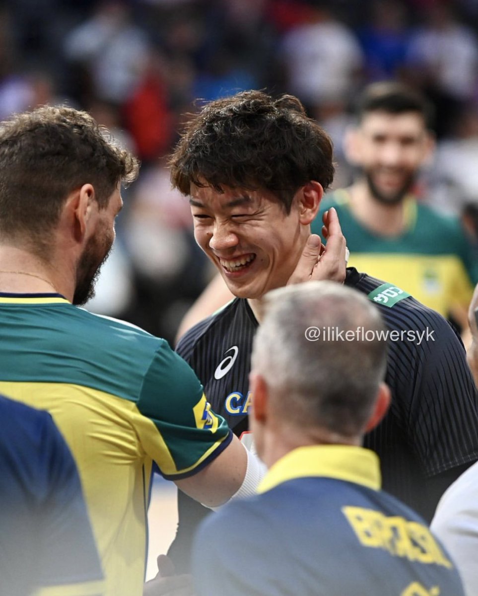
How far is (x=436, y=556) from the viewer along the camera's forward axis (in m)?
3.09

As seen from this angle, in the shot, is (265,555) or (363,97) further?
(363,97)

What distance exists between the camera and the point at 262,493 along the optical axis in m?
3.13

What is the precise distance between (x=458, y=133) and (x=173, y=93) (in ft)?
11.9

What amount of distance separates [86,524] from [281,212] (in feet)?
5.38

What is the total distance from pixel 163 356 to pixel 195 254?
12626 millimetres

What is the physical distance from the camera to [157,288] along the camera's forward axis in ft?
53.3

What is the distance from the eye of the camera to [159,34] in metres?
21.0

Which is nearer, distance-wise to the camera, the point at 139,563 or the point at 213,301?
the point at 139,563

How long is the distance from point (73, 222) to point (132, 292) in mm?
11658

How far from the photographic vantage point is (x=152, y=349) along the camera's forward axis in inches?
161

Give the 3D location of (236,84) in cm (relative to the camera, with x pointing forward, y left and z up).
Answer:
(1959, 3, 227)

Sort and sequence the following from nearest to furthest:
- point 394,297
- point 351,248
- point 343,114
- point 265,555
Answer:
point 265,555
point 394,297
point 351,248
point 343,114

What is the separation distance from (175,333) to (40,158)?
11.9m

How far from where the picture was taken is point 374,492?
3182 millimetres

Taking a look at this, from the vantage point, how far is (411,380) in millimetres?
4738

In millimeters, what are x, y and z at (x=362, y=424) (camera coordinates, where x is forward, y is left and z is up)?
(3219, -215, -221)

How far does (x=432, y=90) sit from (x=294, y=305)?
18912mm

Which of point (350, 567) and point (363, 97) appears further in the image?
point (363, 97)

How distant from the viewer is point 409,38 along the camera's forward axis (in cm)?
2241

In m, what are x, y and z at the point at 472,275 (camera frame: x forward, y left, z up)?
(9.91, -1.26, 0.12)

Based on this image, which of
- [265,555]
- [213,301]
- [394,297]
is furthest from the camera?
[213,301]

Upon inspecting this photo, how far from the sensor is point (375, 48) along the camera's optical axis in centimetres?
2219
